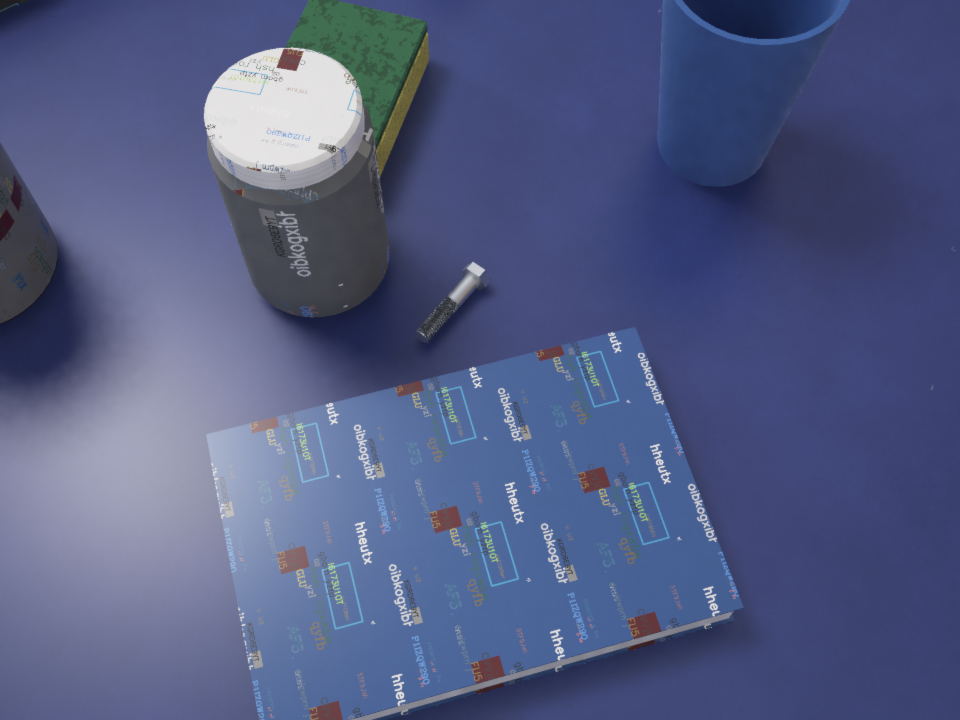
pixel (x=948, y=449) distance to camera ... 51.8 cm
the book @ (x=464, y=533) distance to camera ... 48.0 cm
the bolt @ (x=454, y=300) distance to camera ... 54.3 cm
the jar @ (x=299, y=179) distance to camera ... 45.4 cm
